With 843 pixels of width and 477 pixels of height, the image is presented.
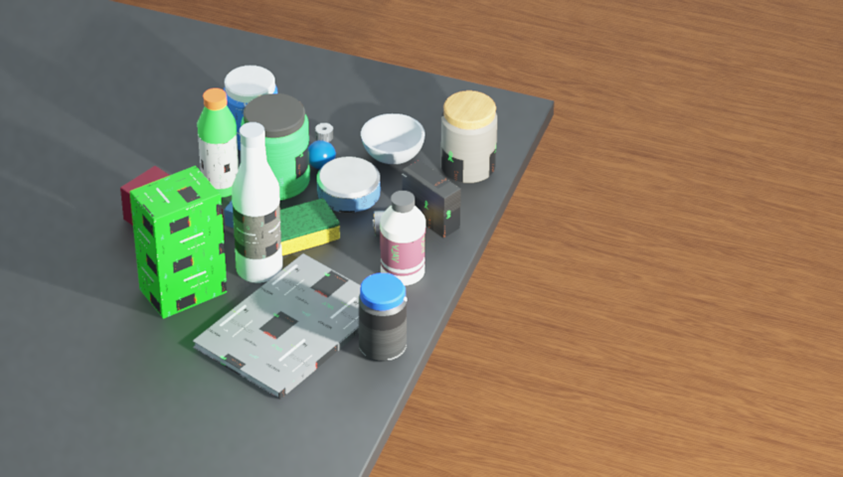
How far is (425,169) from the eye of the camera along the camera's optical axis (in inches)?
120.71

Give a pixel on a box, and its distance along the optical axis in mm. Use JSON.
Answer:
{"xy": [433, 198], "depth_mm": 3041}

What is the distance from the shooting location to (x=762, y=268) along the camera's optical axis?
3.954 metres

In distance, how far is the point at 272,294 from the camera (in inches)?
116.81

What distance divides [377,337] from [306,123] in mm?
368

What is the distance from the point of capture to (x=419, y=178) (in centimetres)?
305.2

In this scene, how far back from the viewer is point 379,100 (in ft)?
10.796

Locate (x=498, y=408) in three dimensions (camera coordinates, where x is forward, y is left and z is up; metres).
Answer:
(3.698, -0.124, -0.274)

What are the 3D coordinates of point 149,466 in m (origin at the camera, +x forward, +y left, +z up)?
(2.756, 0.326, -0.273)

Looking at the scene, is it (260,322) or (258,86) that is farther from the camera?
(258,86)

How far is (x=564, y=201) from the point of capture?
4083 mm

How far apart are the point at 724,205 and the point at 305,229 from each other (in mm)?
1250

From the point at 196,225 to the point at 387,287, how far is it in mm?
255

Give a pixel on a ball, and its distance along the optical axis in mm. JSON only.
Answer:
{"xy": [320, 153], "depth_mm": 3147}

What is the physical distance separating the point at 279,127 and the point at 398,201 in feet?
0.712

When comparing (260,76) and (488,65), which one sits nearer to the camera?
(260,76)

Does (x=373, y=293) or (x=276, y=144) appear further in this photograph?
(x=276, y=144)

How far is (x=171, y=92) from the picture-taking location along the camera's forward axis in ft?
10.828

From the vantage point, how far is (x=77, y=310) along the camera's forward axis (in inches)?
116.49
